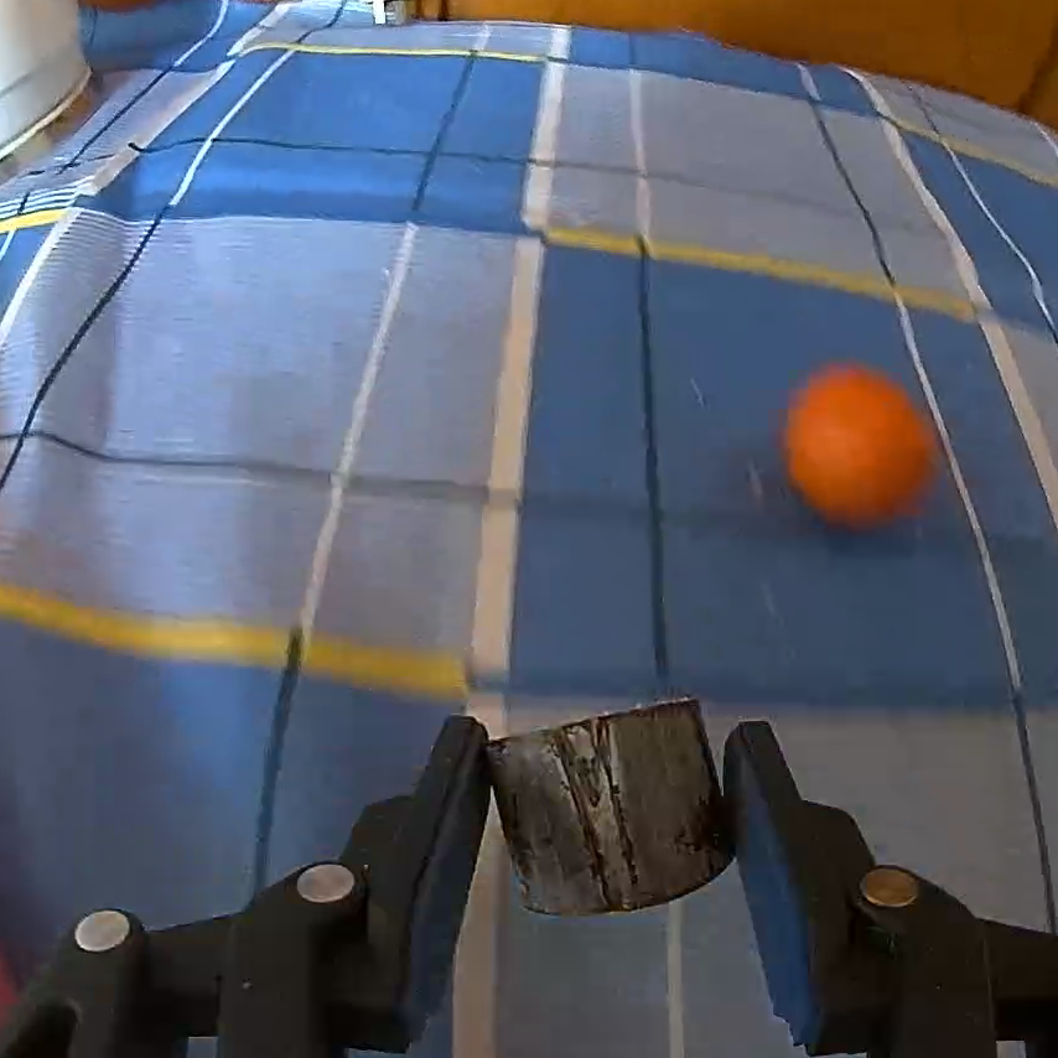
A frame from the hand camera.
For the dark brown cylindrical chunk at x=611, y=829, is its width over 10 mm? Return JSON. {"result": true}
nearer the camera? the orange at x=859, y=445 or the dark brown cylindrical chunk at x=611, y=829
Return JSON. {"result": "dark brown cylindrical chunk"}
